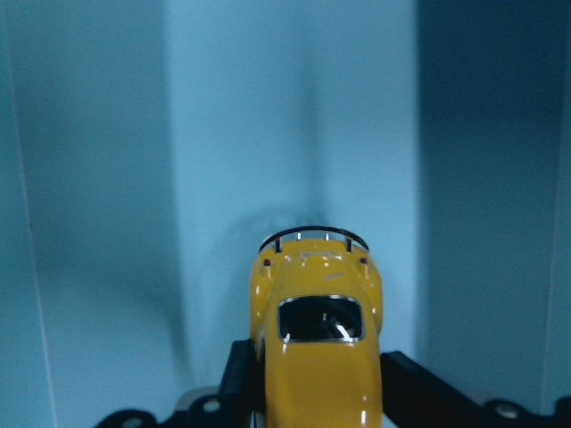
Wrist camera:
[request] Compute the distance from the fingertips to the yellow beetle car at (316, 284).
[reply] 4.1cm
